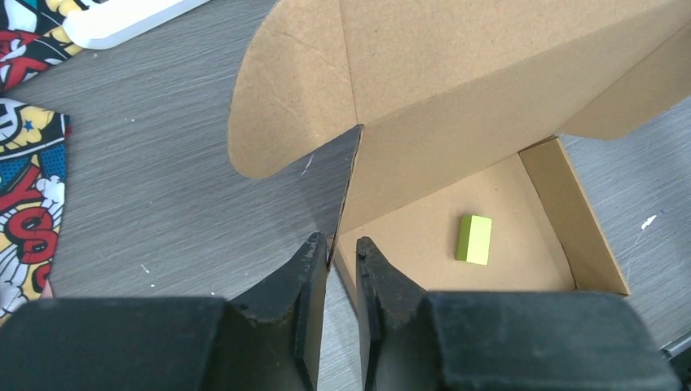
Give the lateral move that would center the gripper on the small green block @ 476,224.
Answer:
Right: 14.5 centimetres
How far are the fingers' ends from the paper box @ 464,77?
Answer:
Around 8.4 centimetres
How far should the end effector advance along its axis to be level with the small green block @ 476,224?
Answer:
Around 14.1 centimetres
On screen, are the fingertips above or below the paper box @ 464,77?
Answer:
Below
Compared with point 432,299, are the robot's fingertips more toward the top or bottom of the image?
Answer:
Top
